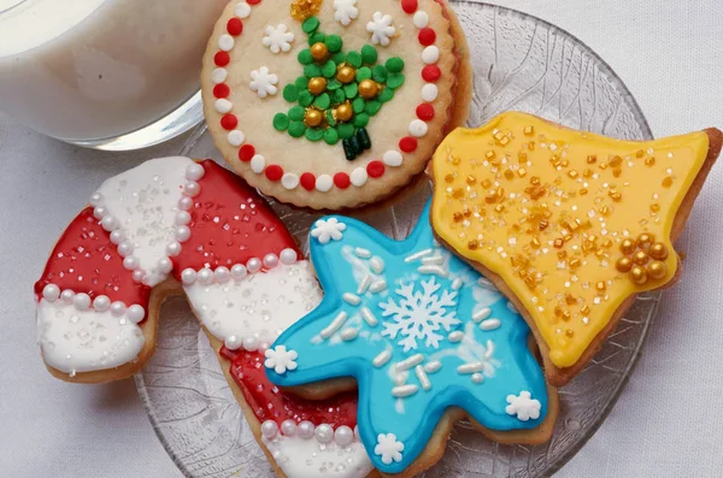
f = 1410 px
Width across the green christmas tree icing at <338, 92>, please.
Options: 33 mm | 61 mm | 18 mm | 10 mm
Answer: 33 mm
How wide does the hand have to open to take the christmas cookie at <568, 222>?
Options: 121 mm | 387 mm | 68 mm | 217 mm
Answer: 68 mm
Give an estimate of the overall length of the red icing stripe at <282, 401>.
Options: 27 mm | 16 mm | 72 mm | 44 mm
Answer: 44 mm
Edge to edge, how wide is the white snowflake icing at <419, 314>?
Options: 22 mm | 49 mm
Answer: 22 mm
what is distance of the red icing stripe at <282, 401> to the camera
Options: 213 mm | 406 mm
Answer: 406 mm
